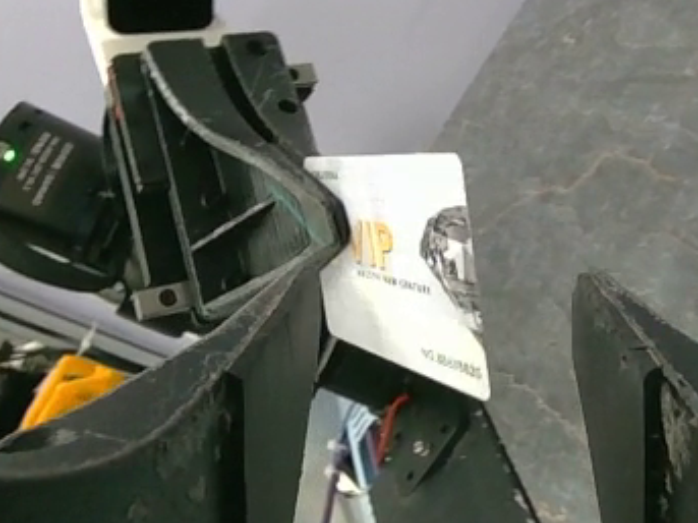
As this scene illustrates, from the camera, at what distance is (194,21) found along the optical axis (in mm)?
322

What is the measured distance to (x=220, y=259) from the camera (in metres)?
0.281

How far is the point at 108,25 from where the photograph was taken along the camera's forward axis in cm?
30.8

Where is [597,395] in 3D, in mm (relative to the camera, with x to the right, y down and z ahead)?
(37, 20, 118)

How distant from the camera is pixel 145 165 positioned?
286mm

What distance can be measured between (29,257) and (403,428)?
0.292m

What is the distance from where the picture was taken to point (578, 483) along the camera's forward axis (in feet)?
1.324

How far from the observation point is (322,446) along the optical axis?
27.16 inches

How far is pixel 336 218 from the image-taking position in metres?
0.217

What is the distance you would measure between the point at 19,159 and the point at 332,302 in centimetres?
18.2

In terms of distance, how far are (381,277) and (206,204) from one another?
0.100m

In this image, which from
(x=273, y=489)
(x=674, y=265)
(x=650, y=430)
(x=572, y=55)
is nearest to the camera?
(x=650, y=430)

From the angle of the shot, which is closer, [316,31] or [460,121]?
[460,121]

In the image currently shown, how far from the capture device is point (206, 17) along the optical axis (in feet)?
1.061

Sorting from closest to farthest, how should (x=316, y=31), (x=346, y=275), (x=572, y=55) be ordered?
(x=346, y=275), (x=572, y=55), (x=316, y=31)

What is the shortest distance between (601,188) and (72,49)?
1.720 feet

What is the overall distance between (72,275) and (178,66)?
0.131 meters

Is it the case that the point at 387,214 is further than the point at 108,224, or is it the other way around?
the point at 108,224

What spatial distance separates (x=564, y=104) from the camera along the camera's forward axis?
0.574 meters

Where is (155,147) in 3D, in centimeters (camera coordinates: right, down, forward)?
(-6.7, -4.1, 28.9)

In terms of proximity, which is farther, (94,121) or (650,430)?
(94,121)

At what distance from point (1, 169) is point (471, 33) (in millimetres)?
560

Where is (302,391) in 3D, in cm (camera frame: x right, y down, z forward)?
(-0.7, 2.0, 13.0)
